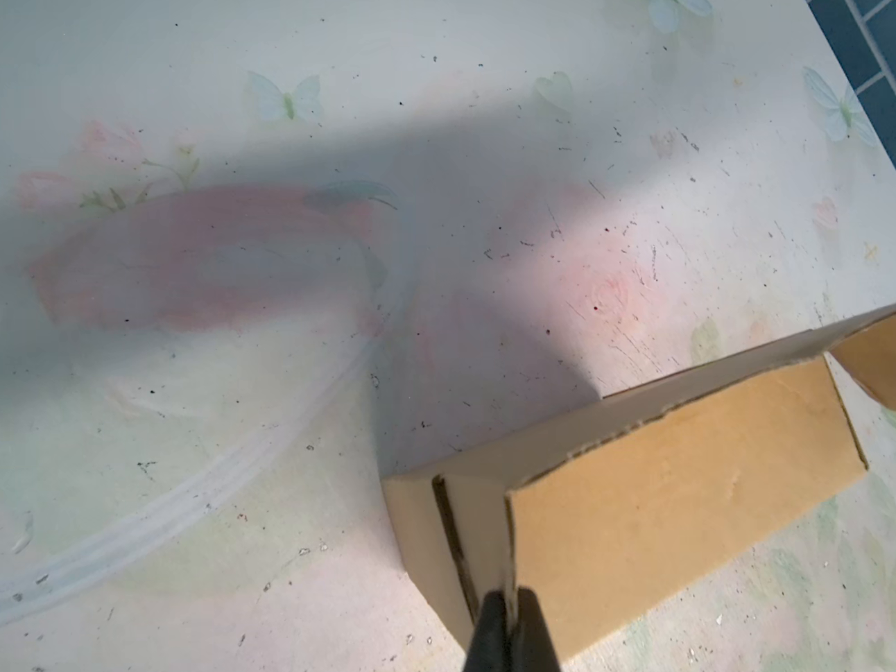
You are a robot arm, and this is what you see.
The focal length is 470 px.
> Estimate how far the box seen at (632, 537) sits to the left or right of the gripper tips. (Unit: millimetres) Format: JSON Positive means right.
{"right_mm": 39}
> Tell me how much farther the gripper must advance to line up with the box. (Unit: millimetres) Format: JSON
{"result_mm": 37}
